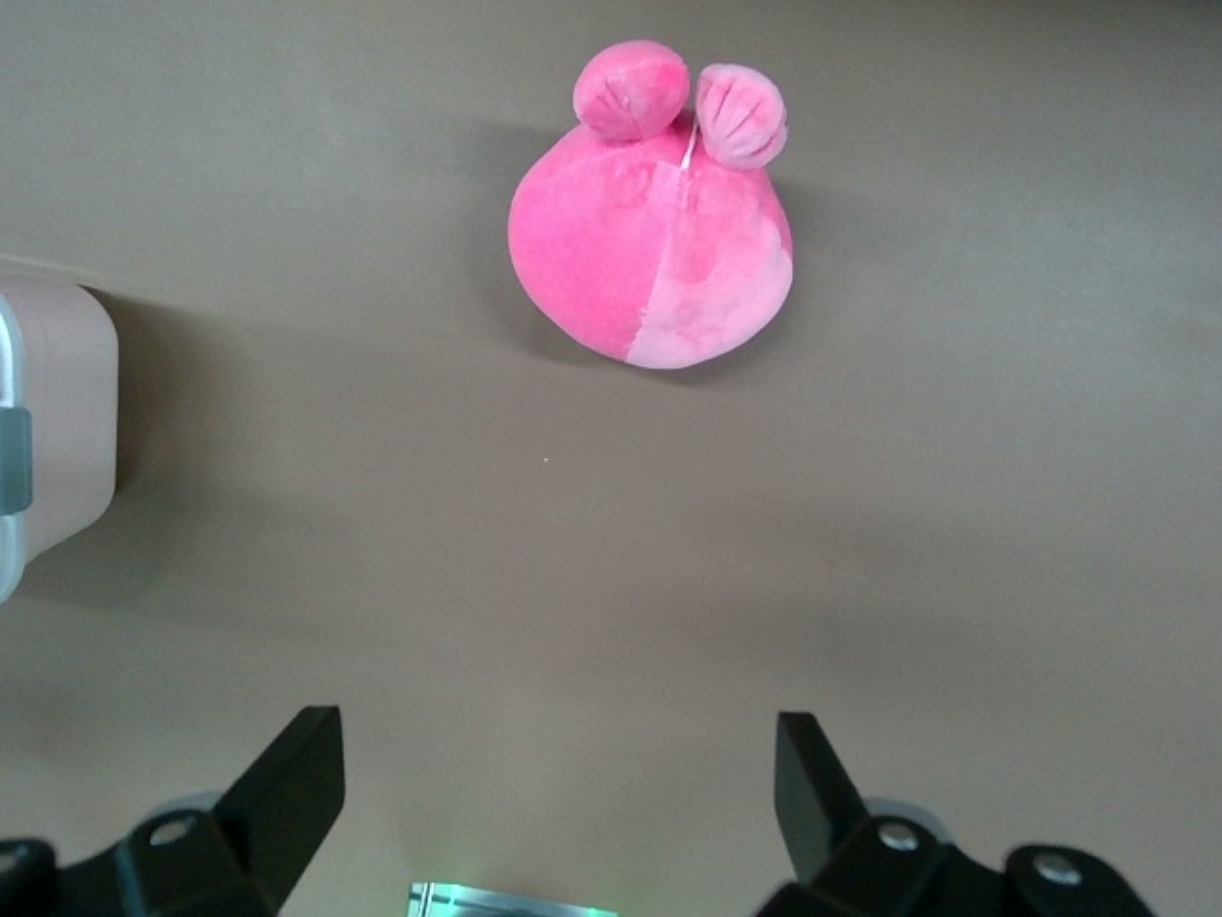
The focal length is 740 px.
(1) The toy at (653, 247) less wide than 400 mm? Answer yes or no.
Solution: Yes
